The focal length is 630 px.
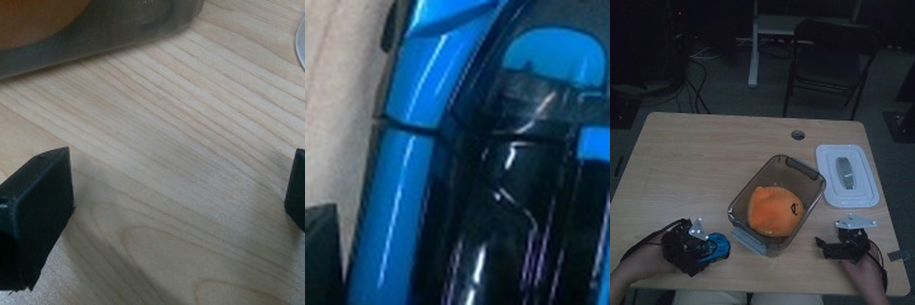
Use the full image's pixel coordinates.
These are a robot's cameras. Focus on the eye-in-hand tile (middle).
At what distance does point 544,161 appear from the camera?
0.07 m

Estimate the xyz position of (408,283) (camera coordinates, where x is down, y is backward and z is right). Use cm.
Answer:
(1.6, -7.7, -0.6)

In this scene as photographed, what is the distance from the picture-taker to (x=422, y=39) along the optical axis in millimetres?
88

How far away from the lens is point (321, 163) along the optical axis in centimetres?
11.1

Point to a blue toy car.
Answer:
(608,239)

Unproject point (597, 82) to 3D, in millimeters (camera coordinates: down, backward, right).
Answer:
(-9, -81, 18)

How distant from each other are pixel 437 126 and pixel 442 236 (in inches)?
0.67

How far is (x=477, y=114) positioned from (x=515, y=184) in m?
0.02

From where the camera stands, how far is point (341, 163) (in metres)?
0.11

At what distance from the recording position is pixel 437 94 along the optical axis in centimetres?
8.6

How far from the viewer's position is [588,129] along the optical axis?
7.2 cm

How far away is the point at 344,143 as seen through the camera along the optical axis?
111mm

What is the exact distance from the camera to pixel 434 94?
8.6 centimetres
